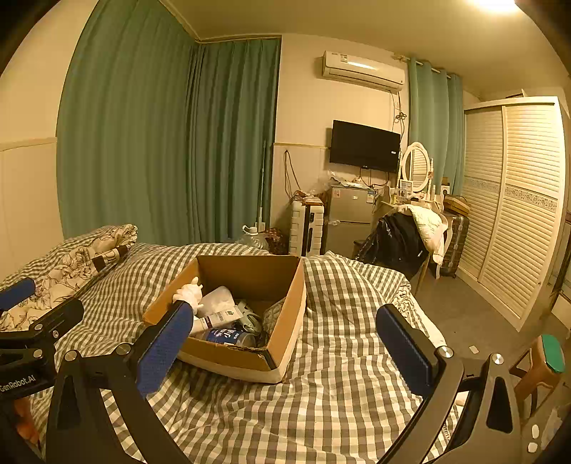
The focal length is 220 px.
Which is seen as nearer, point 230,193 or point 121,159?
point 121,159

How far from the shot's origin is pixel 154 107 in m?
1.289

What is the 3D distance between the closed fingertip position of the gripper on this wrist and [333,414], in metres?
0.184

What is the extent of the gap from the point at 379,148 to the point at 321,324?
2.109 metres

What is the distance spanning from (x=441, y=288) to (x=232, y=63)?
10.520 ft

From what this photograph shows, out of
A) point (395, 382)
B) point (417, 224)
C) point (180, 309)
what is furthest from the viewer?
point (417, 224)

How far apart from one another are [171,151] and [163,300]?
1885mm

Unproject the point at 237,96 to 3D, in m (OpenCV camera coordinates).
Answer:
(-0.498, -1.491, 1.906)

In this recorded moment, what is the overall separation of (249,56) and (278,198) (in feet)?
5.469

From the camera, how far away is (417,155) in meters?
1.925

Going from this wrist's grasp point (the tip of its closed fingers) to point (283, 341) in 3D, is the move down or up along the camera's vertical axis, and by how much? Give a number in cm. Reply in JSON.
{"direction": "down", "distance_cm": 9.4}

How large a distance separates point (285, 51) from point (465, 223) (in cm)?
265.4

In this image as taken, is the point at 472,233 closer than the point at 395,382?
No

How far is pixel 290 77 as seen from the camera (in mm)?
1834

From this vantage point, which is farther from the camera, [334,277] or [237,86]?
[237,86]

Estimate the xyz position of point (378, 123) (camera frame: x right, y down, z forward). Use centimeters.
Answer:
(97.1, -120.9, 192.6)

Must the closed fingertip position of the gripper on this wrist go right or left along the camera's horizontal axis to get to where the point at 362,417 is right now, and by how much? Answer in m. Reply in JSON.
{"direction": "right", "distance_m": 0.088}

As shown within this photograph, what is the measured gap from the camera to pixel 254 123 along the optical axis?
2020 mm

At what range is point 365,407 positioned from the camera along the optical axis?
19.4 centimetres

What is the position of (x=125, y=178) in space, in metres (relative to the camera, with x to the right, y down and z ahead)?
(-1.065, -0.407, 1.149)

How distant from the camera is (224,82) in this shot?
6.087ft

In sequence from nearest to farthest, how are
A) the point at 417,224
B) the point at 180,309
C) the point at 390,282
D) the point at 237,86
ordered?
the point at 180,309 → the point at 390,282 → the point at 417,224 → the point at 237,86

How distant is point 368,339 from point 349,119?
2189mm

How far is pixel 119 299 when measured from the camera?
1.287 ft

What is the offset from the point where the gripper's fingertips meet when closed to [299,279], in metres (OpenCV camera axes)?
(0.022, 0.026, 0.214)

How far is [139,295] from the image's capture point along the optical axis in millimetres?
385

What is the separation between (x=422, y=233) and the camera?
3.393 ft
